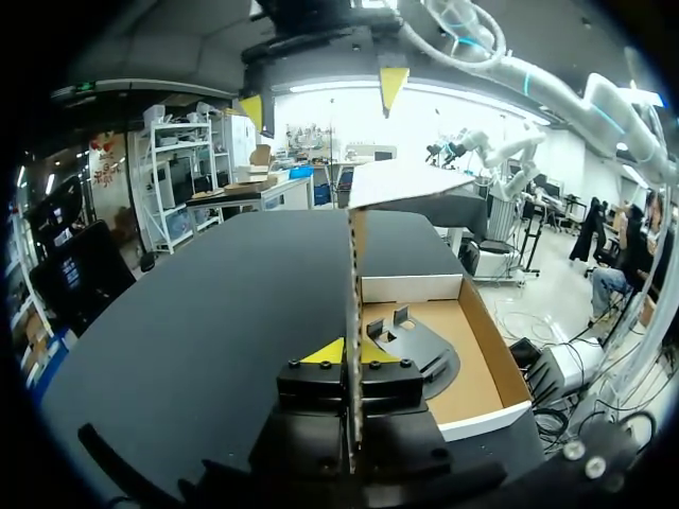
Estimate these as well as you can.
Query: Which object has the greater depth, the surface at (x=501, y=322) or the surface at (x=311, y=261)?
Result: The surface at (x=501, y=322).
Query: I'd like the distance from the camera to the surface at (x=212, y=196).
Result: 134.3 cm.
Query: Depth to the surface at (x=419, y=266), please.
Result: 39.0 cm.
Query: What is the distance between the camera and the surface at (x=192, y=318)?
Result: 26.4 cm.
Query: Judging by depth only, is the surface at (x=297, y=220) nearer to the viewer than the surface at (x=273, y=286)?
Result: No.
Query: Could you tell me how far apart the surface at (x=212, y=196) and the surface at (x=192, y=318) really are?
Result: 142.8 cm.
